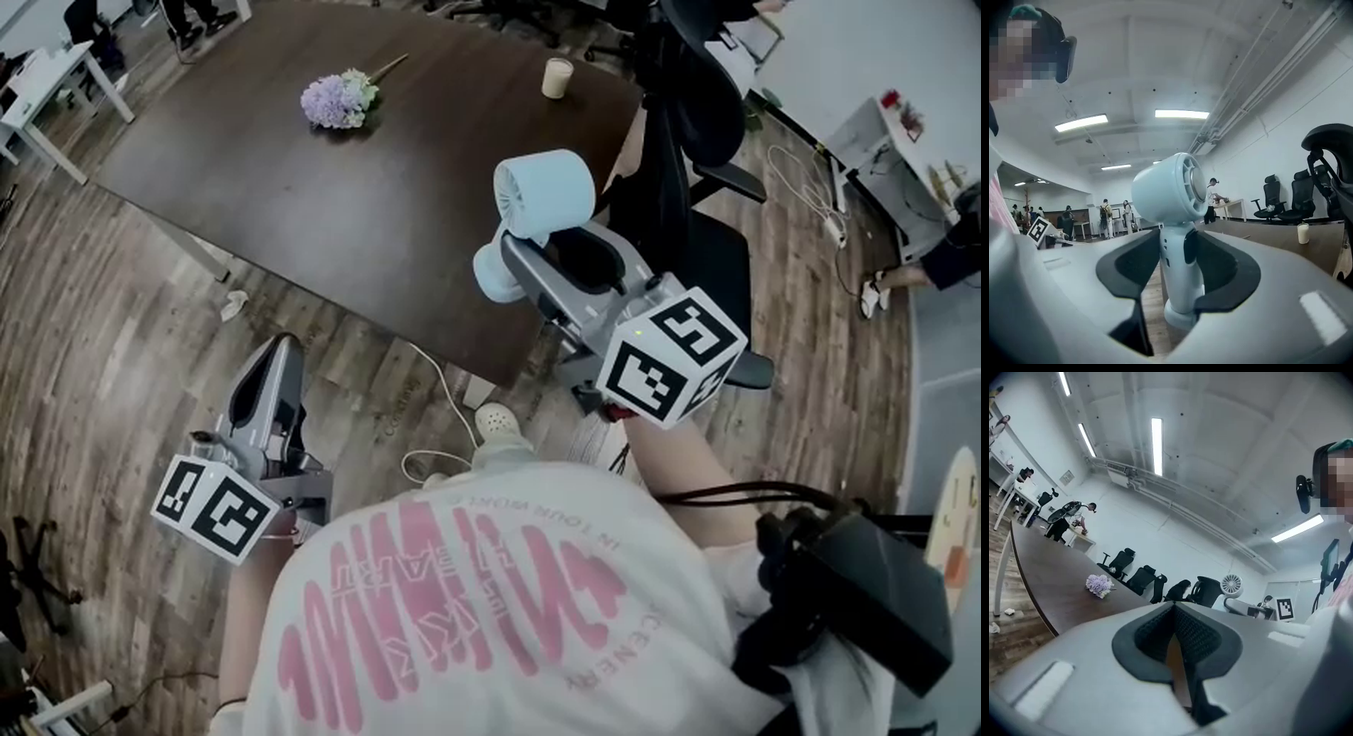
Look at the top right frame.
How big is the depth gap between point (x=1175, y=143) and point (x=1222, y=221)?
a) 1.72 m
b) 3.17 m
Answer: b
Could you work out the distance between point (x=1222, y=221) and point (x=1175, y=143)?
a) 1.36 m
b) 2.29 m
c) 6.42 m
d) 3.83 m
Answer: d
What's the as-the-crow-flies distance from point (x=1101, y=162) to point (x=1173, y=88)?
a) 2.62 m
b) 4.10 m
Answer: b
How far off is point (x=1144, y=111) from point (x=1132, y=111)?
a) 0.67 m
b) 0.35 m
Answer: b
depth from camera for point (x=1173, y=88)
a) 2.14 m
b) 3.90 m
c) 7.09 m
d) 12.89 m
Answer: a
